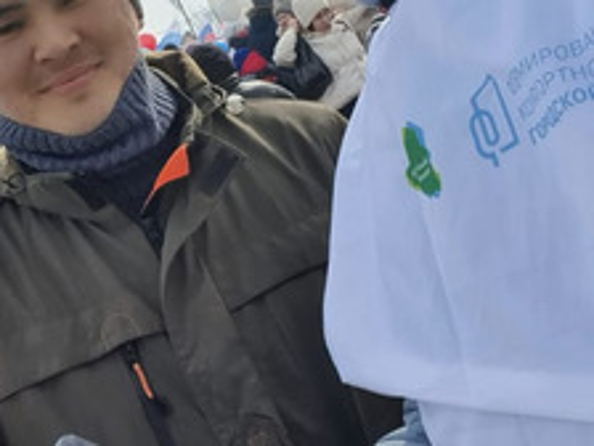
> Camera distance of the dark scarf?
1.33 metres
